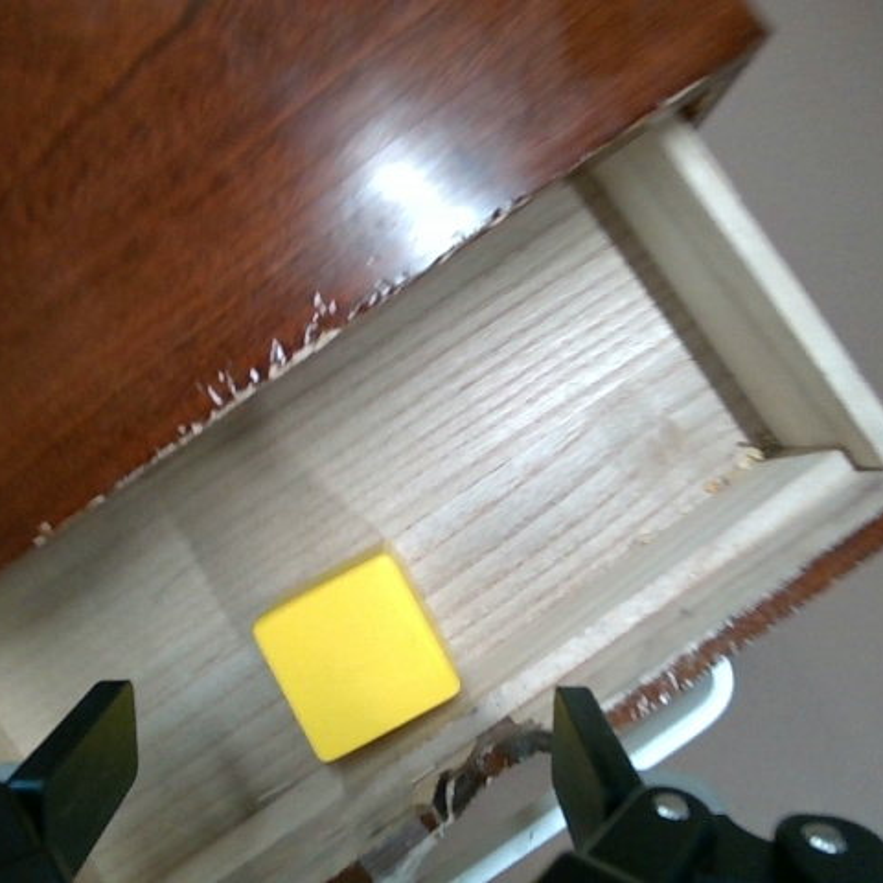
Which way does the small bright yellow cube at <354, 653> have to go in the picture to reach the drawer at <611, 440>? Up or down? up
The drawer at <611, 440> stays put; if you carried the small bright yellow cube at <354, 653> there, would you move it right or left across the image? right
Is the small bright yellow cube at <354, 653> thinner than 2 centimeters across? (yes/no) no
